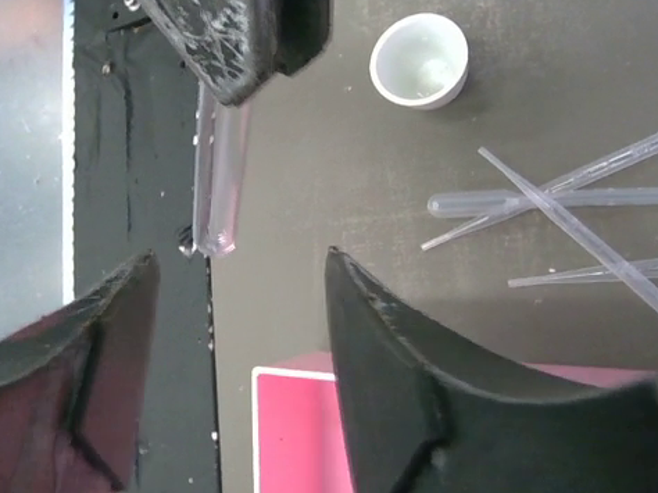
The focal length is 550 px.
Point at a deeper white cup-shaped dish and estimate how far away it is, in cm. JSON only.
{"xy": [419, 56], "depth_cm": 27.8}
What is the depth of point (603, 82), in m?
0.251
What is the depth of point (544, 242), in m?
0.256
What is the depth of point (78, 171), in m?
0.409
